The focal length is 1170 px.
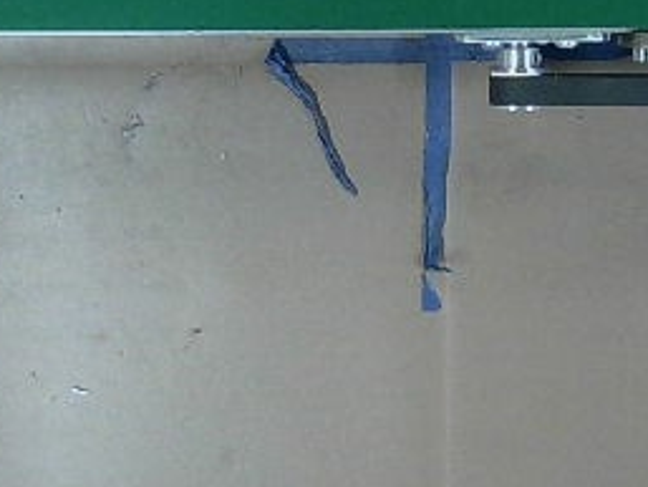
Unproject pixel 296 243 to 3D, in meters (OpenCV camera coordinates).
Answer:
(-0.011, 0.000, 0.459)

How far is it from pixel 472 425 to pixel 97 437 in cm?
14.9

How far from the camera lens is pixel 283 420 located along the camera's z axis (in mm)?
473

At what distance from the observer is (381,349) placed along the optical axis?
0.466 meters

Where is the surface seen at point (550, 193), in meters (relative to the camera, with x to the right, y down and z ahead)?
(0.088, -0.020, 0.452)

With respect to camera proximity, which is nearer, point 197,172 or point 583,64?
point 583,64

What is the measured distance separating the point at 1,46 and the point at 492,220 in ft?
0.661

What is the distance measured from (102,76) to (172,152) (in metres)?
0.040

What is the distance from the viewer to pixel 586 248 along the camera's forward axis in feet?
1.495

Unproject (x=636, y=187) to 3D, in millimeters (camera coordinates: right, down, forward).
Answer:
(120, -21, 450)

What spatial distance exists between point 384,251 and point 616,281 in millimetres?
91

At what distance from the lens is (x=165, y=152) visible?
1.491 ft

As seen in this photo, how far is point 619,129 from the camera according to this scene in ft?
1.465

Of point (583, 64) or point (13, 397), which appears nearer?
point (583, 64)

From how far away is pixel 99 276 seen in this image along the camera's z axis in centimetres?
46.4

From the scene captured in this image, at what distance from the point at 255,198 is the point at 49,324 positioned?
0.097 m

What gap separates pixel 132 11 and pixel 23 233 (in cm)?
12.5

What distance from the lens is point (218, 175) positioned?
17.92 inches

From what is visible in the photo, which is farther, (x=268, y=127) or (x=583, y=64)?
(x=268, y=127)

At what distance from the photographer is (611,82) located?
38.7cm

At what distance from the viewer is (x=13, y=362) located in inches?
18.59
